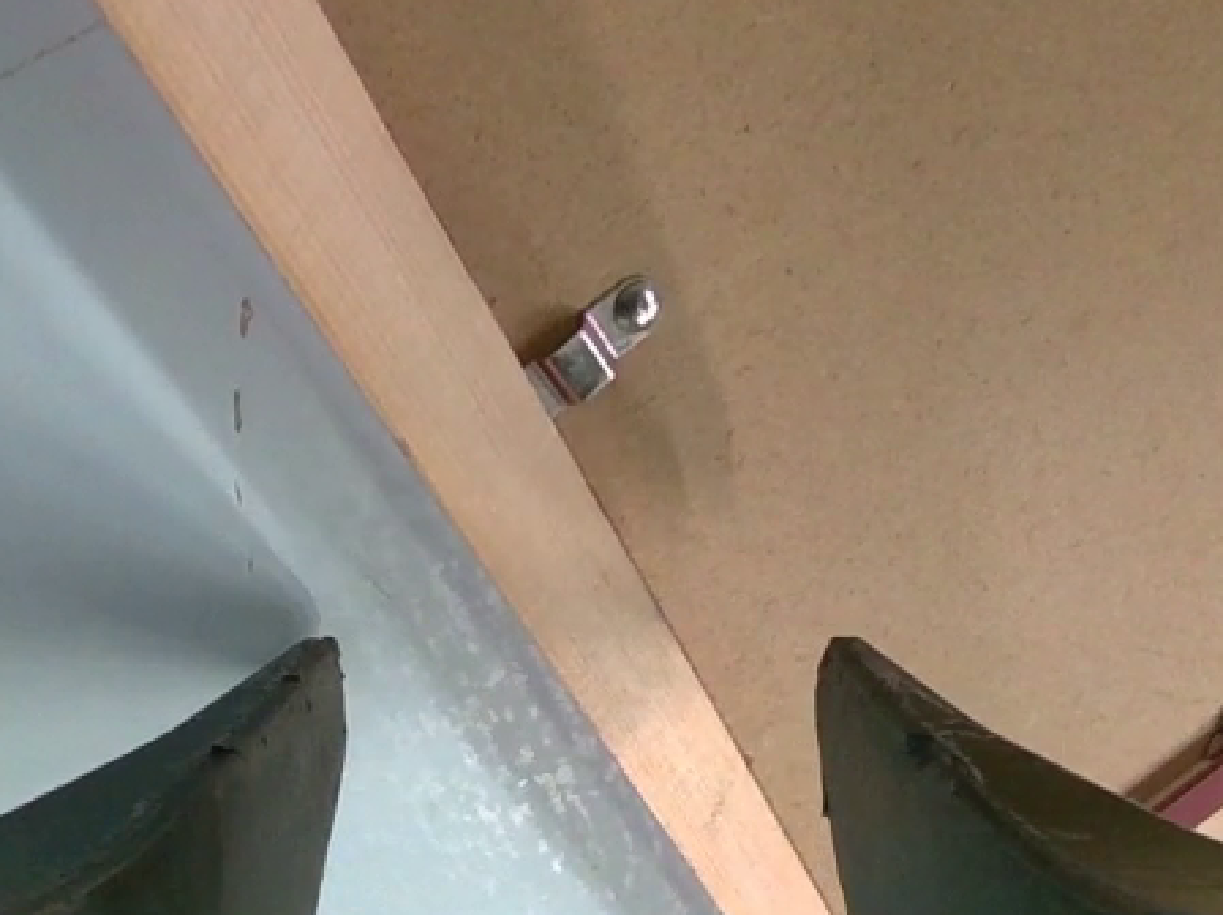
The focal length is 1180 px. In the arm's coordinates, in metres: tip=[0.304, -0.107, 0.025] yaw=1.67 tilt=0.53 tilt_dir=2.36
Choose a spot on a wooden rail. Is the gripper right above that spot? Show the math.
Wooden rail: at (355, 270)
Where the gripper would land: (572, 657)
Offset right in the image ≈ -0.023 m
Offset up in the image ≈ 0.056 m
Image right, in the arm's axes = (cos(yaw), sin(yaw)) = (cos(1.67), sin(1.67)) = (-0.099, 0.995)
Image up, in the arm's axes = (-sin(yaw), cos(yaw)) = (-0.995, -0.099)
Move = offset right × image right + offset up × image up = -0.023 × (-0.099, 0.995) + 0.056 × (-0.995, -0.099) = (-0.053, -0.028) m
Goal = tip + move = (0.304, -0.107) + (-0.053, -0.028) = (0.251, -0.135) m
Length of the move = √((-0.053)² + (-0.028)²) = 0.060 m
Lined up (within 0.02 m)? 0.060 ≥ 0.02, so no
